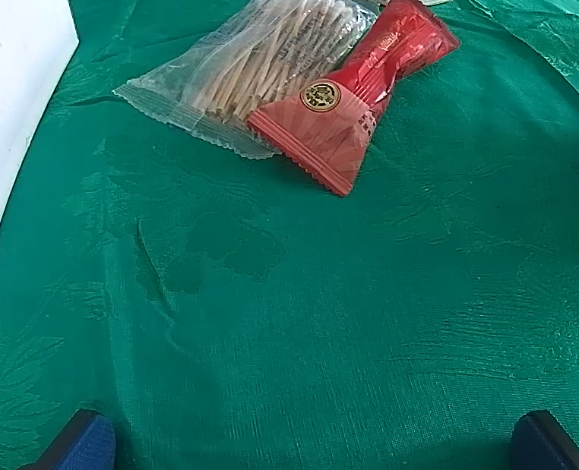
What is the Euclidean distance between point (548, 35) and point (317, 268)?
A: 132 millimetres B: 35 millimetres C: 255 millimetres D: 68 millimetres
C

how far away is point (542, 165) from the camera in this shot
A: 340 millimetres B: 172 millimetres
B

If I'm looking through this camera, how far away is point (406, 81)?
A: 494 millimetres B: 324 millimetres C: 212 millimetres
C

Compute the depth of point (317, 268) in camera coordinates.
A: 41 millimetres B: 141 millimetres C: 76 millimetres D: 261 millimetres
B

